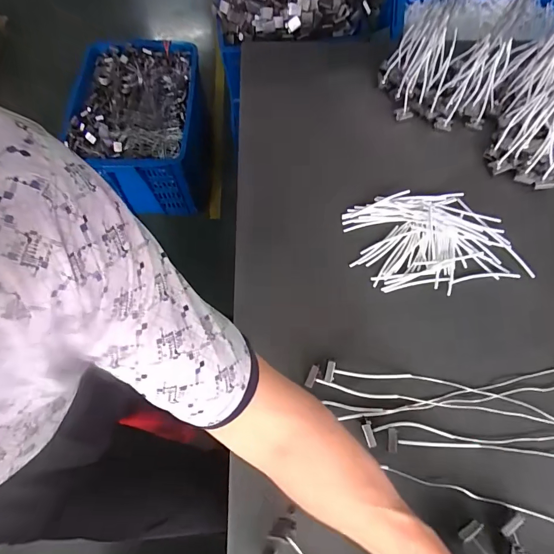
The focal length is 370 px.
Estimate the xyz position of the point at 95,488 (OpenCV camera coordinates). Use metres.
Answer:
(-0.237, 0.275, 0.486)

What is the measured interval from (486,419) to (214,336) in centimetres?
46.1

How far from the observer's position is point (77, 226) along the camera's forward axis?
0.682 ft

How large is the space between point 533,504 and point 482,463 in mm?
77

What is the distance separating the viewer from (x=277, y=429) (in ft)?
1.05

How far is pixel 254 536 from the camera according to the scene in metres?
0.48

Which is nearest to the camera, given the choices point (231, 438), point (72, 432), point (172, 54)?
point (231, 438)

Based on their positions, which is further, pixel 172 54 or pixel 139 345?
pixel 172 54

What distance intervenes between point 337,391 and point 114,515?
351 mm

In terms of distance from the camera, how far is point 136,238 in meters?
0.25

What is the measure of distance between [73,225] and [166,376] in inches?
4.66

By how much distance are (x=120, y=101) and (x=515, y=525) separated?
1.81m

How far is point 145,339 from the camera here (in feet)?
0.82

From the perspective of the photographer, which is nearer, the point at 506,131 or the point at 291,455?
the point at 291,455

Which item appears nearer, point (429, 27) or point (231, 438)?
point (231, 438)

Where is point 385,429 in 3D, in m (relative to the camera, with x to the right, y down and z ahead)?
(0.152, 0.214, 0.526)

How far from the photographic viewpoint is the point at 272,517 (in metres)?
0.49

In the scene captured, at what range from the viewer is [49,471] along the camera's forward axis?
0.47 metres

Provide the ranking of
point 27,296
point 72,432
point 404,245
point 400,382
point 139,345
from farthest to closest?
point 404,245
point 400,382
point 72,432
point 139,345
point 27,296

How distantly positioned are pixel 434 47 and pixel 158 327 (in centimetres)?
73.8

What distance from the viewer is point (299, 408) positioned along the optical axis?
327 millimetres

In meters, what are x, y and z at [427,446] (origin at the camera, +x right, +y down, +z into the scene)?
(0.209, 0.236, 0.519)

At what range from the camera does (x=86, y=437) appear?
484 millimetres
